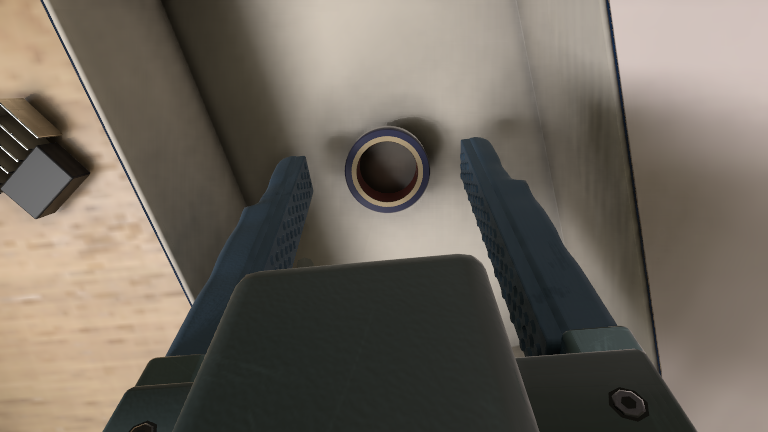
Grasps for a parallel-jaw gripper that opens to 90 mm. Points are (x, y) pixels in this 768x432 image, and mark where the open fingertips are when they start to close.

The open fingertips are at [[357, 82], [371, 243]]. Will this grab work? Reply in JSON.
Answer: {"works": true}

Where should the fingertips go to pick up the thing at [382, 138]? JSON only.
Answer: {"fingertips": [[323, 157], [451, 174]]}

